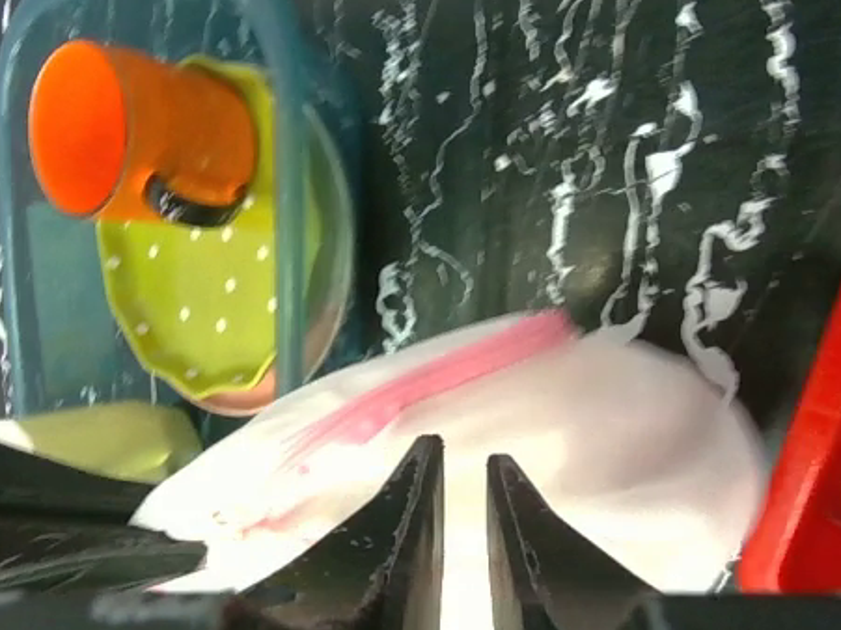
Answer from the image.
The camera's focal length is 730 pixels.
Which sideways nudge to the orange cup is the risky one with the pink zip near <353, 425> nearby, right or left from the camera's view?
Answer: Right.
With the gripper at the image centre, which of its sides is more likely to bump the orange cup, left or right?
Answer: Left.
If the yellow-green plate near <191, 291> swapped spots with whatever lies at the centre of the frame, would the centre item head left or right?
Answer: Left.
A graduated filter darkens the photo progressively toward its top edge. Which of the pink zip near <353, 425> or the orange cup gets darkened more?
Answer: The orange cup.
